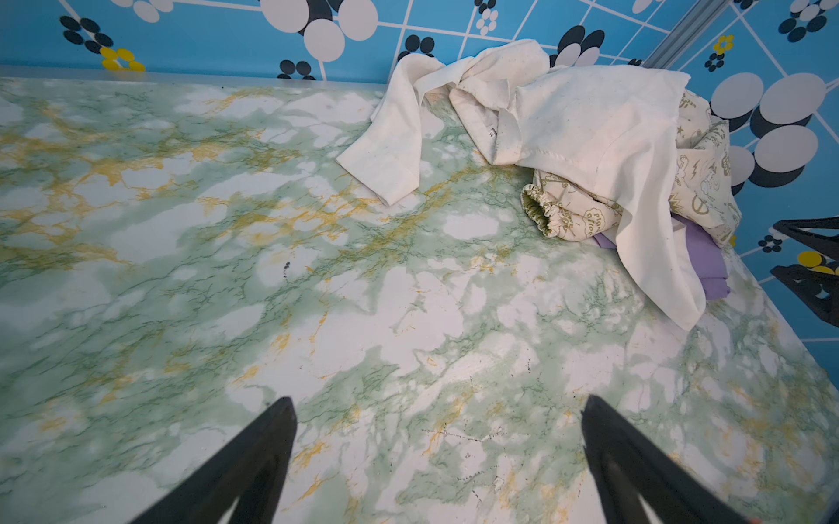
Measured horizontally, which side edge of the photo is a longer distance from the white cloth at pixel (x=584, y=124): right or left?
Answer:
left
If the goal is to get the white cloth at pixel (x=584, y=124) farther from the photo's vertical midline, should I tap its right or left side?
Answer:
left
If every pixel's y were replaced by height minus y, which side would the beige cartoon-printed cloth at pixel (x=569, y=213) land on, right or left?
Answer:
right
